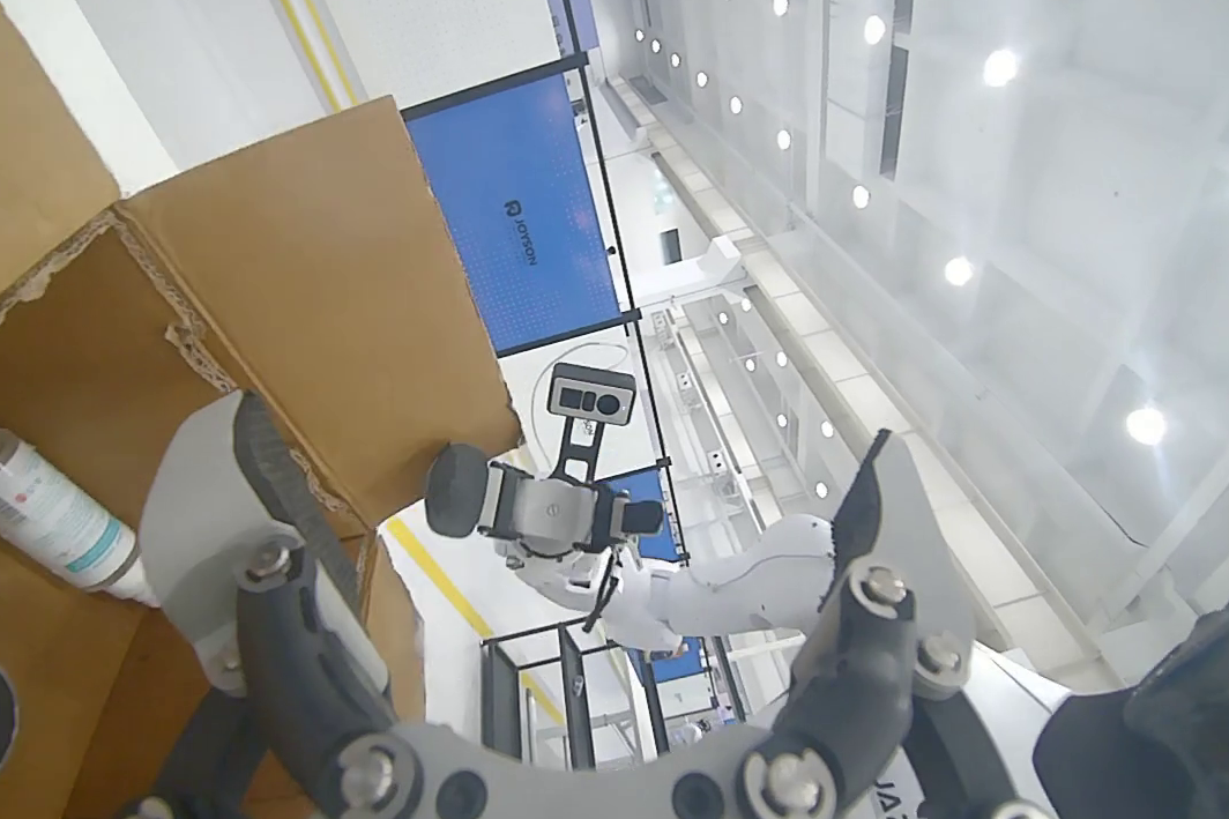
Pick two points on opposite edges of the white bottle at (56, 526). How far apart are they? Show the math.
Actual span: about 4.1 cm
Edge pixels: (32, 560), (83, 490)
Span in the image = sqrt((83 - 32)^2 + (560 - 490)^2) = 87 px
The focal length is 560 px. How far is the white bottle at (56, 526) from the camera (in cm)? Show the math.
Distance from the camera = focal length * actual span / span in the image = 560 * 4.1 / 87 = 26.4 cm
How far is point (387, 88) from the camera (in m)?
2.48
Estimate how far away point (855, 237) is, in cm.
555.3
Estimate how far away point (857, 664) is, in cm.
7.1
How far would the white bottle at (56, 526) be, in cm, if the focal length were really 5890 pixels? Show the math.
Distance from the camera = focal length * actual span / span in the image = 5890 * 4.1 / 87 = 277.6 cm
